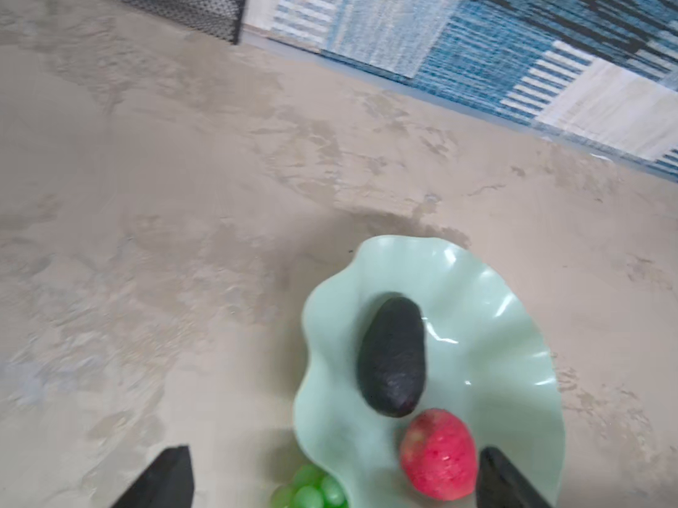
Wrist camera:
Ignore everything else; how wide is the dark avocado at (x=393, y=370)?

2.1 in

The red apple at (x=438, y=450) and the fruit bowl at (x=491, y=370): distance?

4.3 in

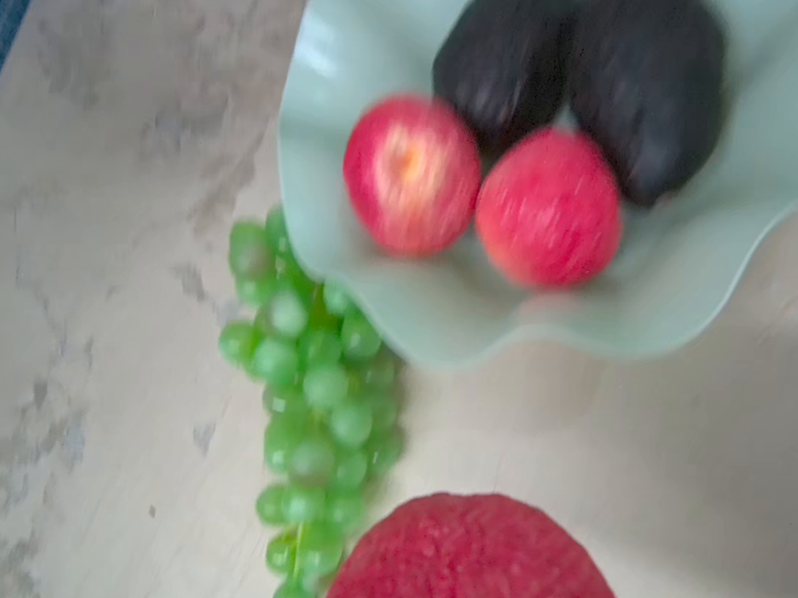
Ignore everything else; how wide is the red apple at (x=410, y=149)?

2.1 in

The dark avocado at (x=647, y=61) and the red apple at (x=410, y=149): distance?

3.6 in

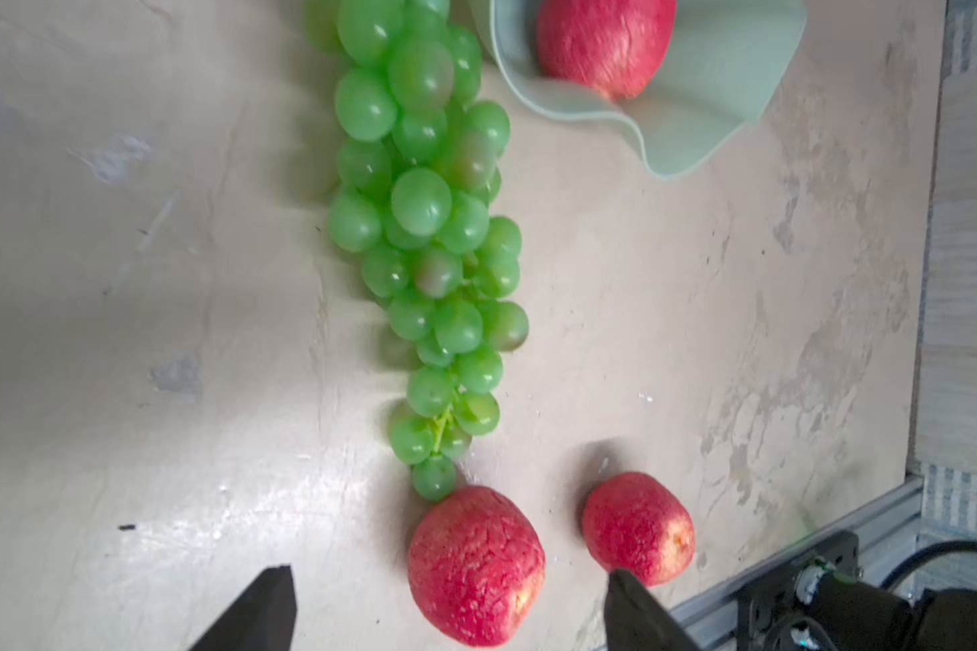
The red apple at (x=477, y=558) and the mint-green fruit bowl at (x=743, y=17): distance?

11.0 in

